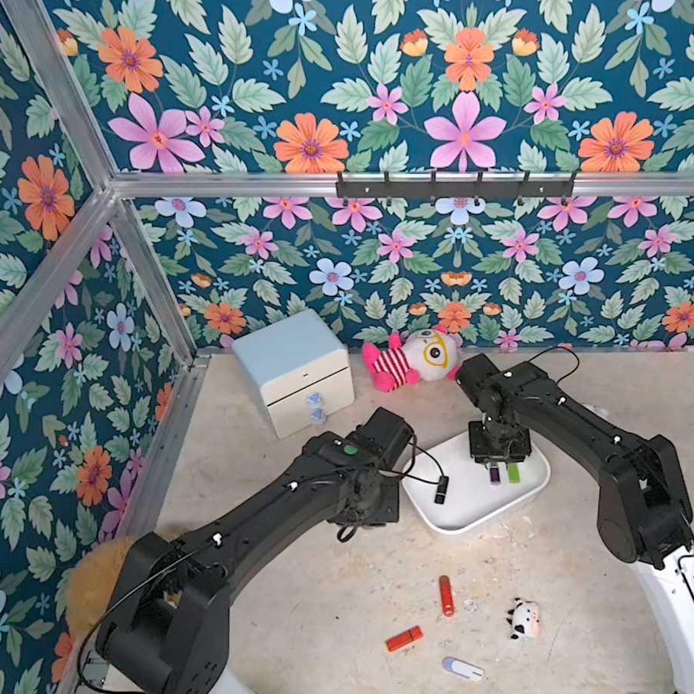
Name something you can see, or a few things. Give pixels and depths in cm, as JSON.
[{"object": "red rectangular usb drive", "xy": [412, 634], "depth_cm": 84.8}, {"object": "red rounded usb drive", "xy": [444, 582], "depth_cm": 90.1}, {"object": "small cow plush toy", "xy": [523, 616], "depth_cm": 84.6}, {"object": "white blue usb drive", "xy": [451, 663], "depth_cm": 82.3}, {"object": "black hook rail", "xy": [476, 187], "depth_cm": 94.2}]
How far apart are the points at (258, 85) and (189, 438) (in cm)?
63.8
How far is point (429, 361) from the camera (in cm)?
111.8
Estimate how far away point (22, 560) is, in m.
0.80
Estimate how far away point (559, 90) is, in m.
0.85
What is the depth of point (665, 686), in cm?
80.9
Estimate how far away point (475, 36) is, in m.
0.79
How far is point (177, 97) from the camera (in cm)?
85.9
